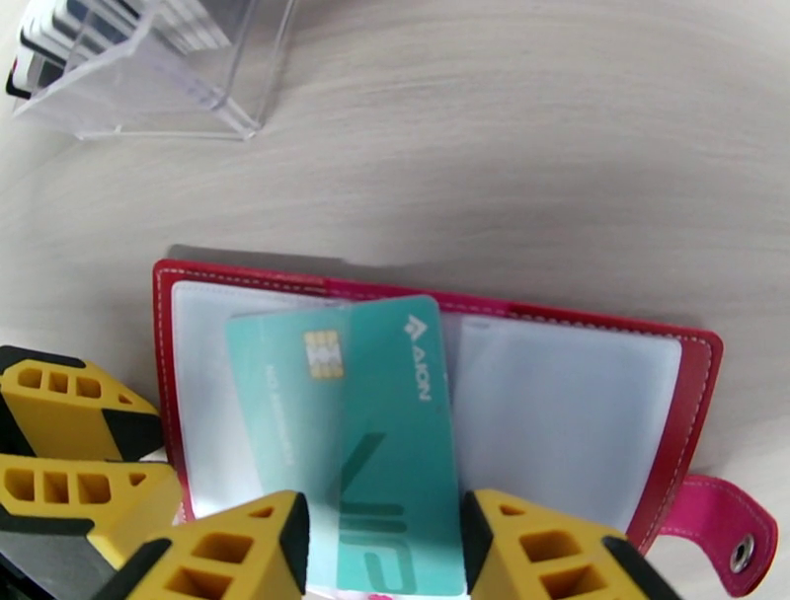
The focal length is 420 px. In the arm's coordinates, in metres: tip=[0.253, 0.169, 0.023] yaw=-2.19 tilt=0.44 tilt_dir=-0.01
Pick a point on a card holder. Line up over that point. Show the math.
Card holder: at (696, 396)
Spot straight below the gripper: (401, 512)
Offset right in the picture ~ 0.073 m
Offset up in the picture ~ 0.026 m
Picture right, in the arm's axes = (cos(yaw), sin(yaw)) = (cos(-2.19), sin(-2.19)) = (-0.580, -0.814)
Picture up, in the arm's axes = (-sin(yaw), cos(yaw)) = (0.814, -0.580)
Move = offset right * picture right + offset up * picture up = 0.073 * (-0.580, -0.814) + 0.026 * (0.814, -0.580) = (-0.021, -0.075) m
Goal = tip + move = (0.253, 0.169) + (-0.021, -0.075) = (0.232, 0.094) m
Length of the move = sqrt((-0.021)**2 + (-0.075)**2) = 0.078 m
Lined up to begin with (within 0.02 m)? 0.078 >= 0.02, so no
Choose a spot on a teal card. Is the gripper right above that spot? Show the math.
Teal card: at (395, 425)
Spot straight below the gripper: (401, 512)
Offset right in the picture ~ -0.002 m
Offset up in the picture ~ 0.023 m
Picture right, in the arm's axes = (cos(yaw), sin(yaw)) = (cos(-2.19), sin(-2.19)) = (-0.580, -0.814)
Picture up, in the arm's axes = (-sin(yaw), cos(yaw)) = (0.814, -0.580)
Move = offset right * picture right + offset up * picture up = -0.002 * (-0.580, -0.814) + 0.023 * (0.814, -0.580) = (0.020, -0.012) m
Goal = tip + move = (0.253, 0.169) + (0.020, -0.012) = (0.273, 0.157) m
Length of the move = sqrt(0.020**2 + (-0.012)**2) = 0.023 m
Lined up (within 0.02 m)? 0.023 >= 0.02, so no
